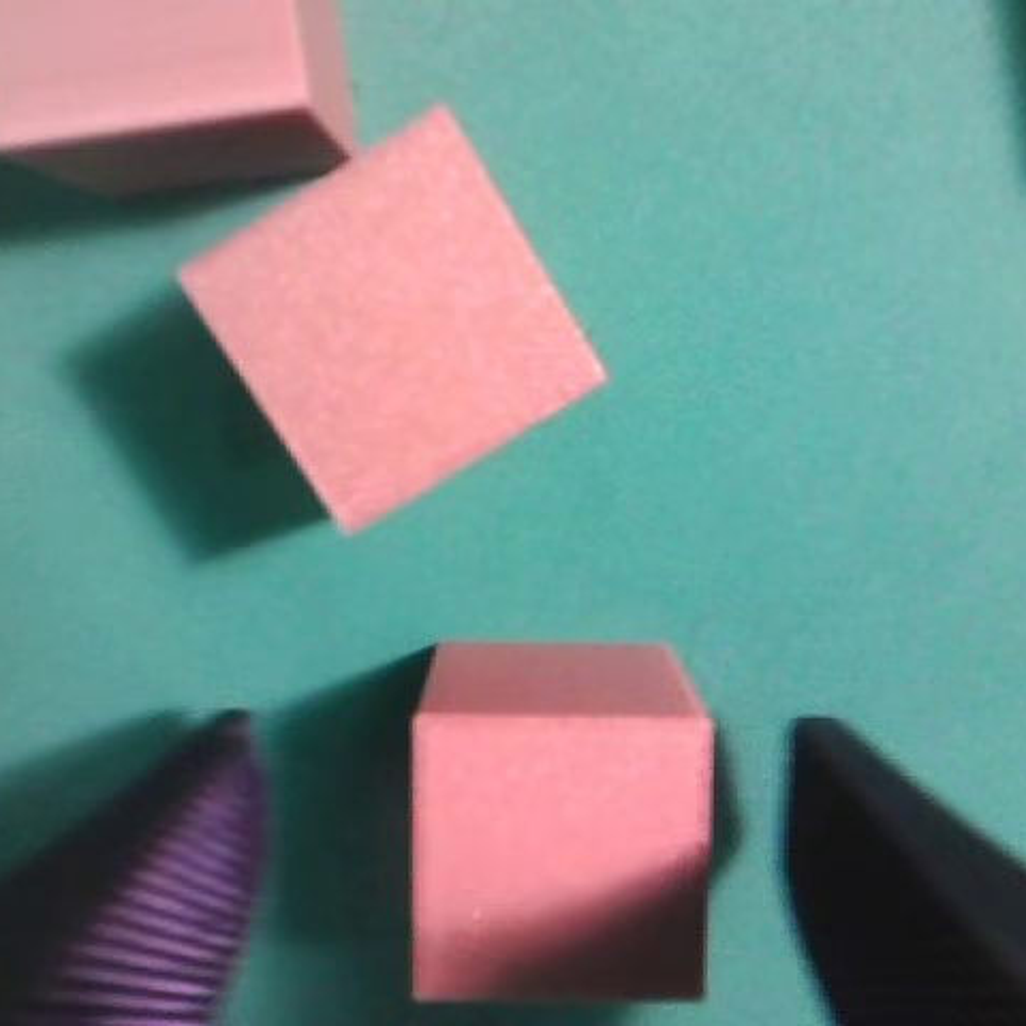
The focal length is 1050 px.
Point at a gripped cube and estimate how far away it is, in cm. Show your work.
Pixel: (563, 757)
Edges: (413, 821), (710, 821)
Apparent size = 710 − 413 = 297 px
Physical size ≈ 3.0 cm
Distance = focal length × physical size / apparent size = 1050 × 3.0 / 297 = 10.6 cm
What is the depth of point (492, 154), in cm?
12.8
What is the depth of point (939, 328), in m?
0.13
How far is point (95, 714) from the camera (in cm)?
13.6
